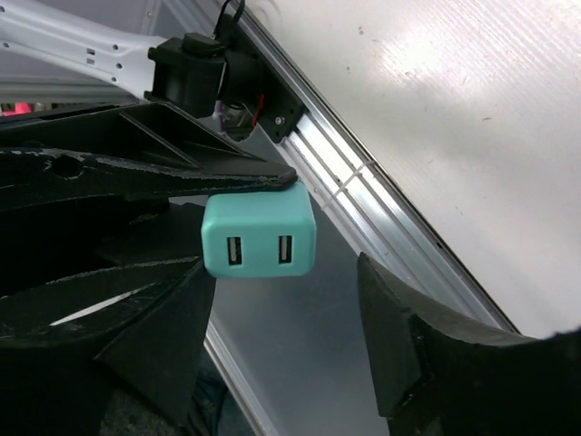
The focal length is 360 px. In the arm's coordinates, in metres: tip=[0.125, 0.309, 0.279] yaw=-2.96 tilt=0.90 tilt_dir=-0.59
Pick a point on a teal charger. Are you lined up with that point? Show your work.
Teal charger: pixel (257, 233)
Spot straight below the gripper: (285, 260)
Gap right in the picture ≈ 0.008 m (as if seen from straight overhead; perspective puts the point's pixel left of the landing spot)
Gap up in the picture ≈ 0.019 m
Picture right, in the arm's axes = (cos(yaw), sin(yaw)) = (cos(-2.96), sin(-2.96)) = (-0.984, -0.181)
Picture up, in the arm's axes = (-sin(yaw), cos(yaw)) = (0.181, -0.984)
Move = gap right · picture right + gap up · picture up = 0.008 · (-0.984, -0.181) + 0.019 · (0.181, -0.984) = (-0.004, -0.020) m
Target = tip + move = (0.125, 0.309) + (-0.004, -0.020) = (0.121, 0.289) m
Distance to move = √((-0.004)² + (-0.020)²) = 0.02040 m
Lined up (within 0.02 m)? 0.02040 ≥ 0.02, so no
